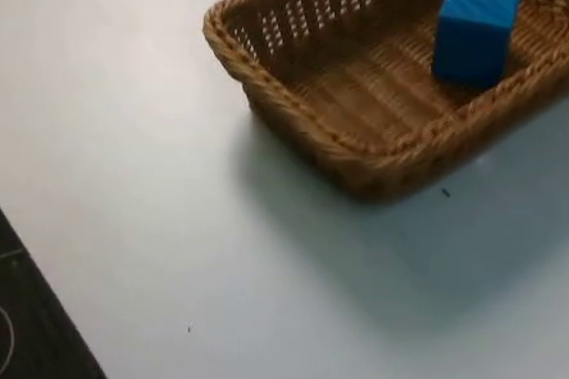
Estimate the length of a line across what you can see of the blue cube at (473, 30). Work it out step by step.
True span ≈ 4.9 cm
Opposite edges: (438, 22), (509, 38)
Apparent span = √((509 − 438)² + (38 − 22)²) = 73 px
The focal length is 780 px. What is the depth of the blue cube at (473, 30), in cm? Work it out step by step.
Distance = focal length × true span / apparent span = 780 × 4.9 / 73 = 52.4 cm
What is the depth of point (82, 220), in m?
0.514
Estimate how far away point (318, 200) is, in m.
0.521
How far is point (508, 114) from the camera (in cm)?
53.1
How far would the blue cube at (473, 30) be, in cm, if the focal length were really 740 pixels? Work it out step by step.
Distance = focal length × true span / apparent span = 740 × 4.9 / 73 = 49.7 cm
